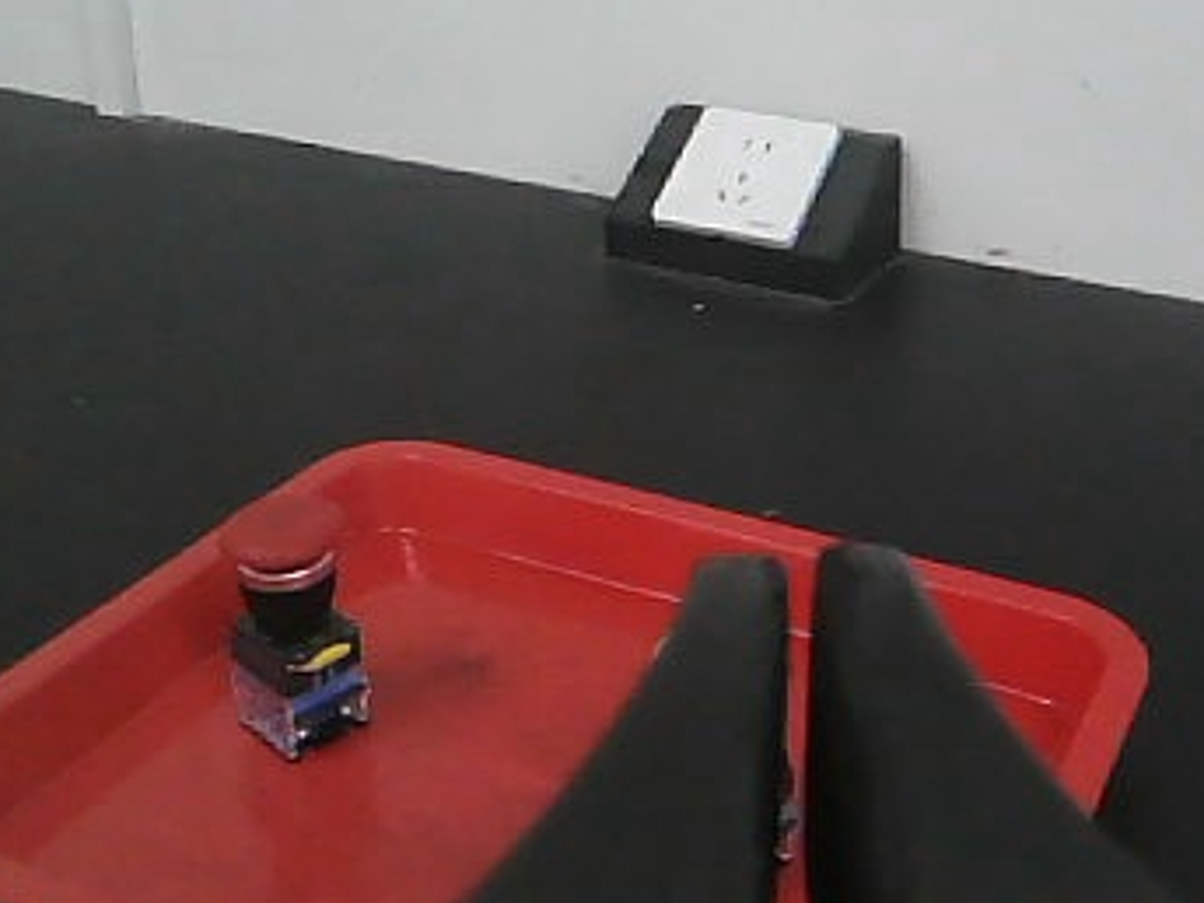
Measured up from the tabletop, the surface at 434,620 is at 0.0 inches.
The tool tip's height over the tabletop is 11.4 inches.
